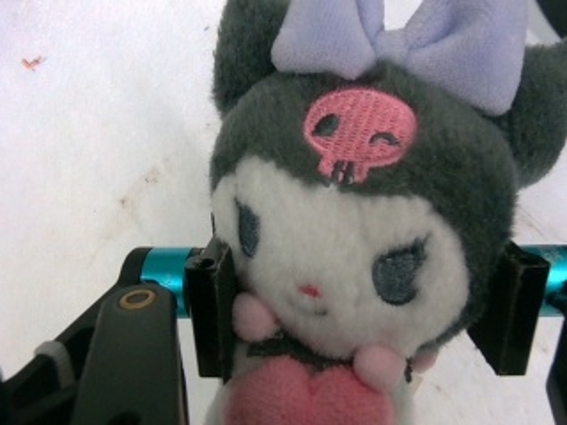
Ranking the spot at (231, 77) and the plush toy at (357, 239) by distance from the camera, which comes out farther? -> The spot at (231, 77)
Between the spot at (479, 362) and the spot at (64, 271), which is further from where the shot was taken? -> The spot at (64, 271)
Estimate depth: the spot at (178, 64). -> 18.3 cm
